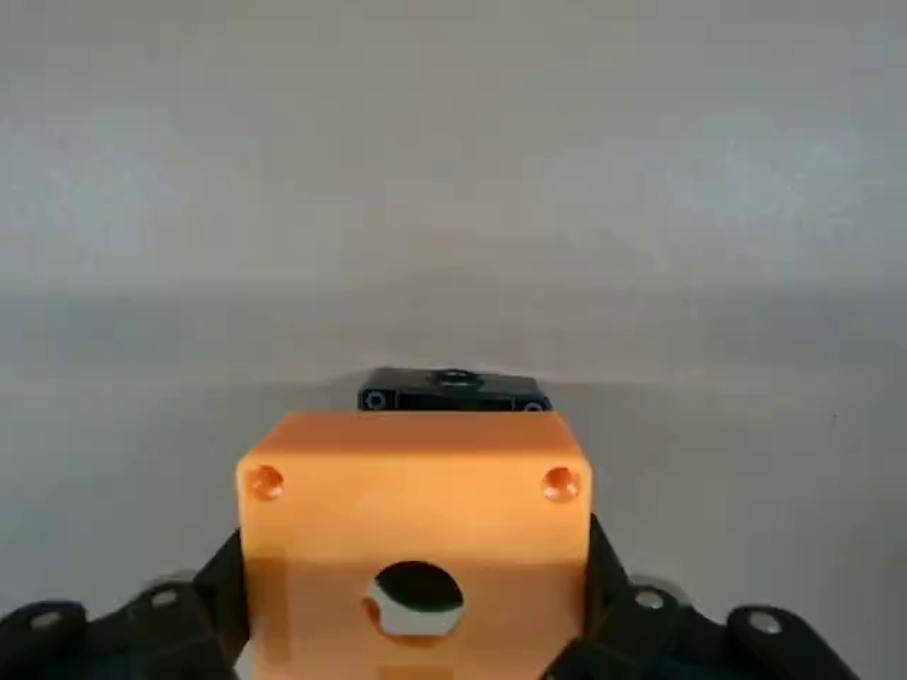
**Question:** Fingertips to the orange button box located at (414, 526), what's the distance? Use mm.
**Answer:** 41mm

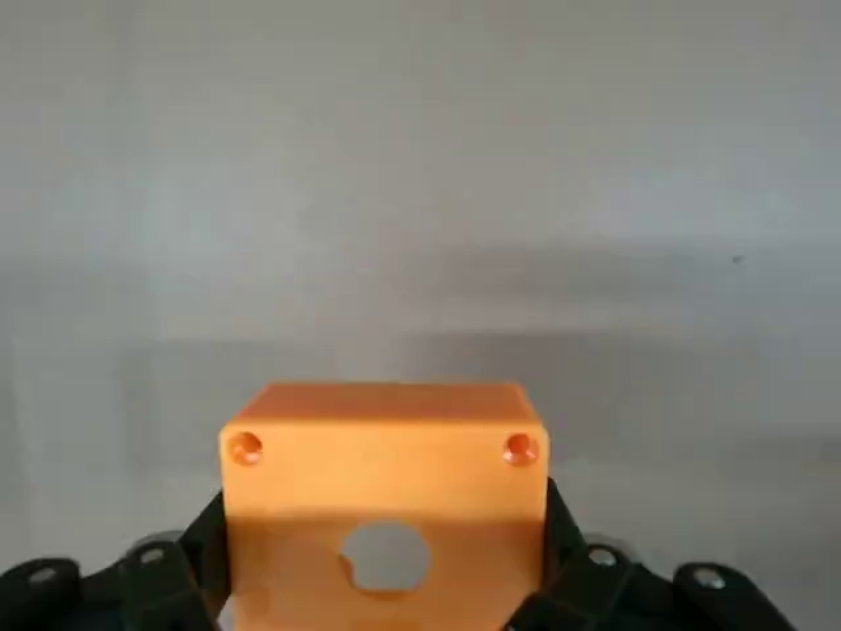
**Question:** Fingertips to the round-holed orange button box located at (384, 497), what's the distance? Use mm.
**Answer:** 40mm

